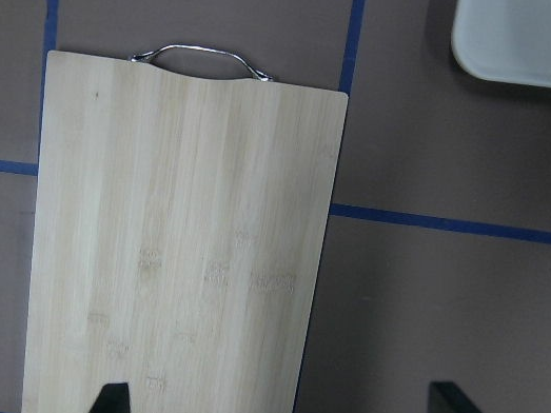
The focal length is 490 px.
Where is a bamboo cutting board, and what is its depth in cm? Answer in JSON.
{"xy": [185, 187], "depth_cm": 39.7}
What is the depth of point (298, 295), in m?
0.412
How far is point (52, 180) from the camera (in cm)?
40.1
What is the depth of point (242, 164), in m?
0.393
